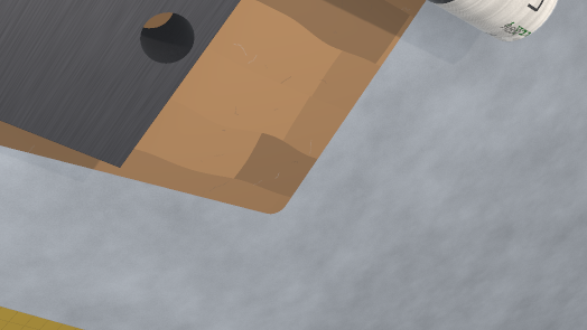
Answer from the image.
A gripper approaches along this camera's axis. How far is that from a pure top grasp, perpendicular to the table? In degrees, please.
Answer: 43°
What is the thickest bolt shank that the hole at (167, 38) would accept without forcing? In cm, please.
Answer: 2.6cm
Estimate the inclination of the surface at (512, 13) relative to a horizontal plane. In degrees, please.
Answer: 20°
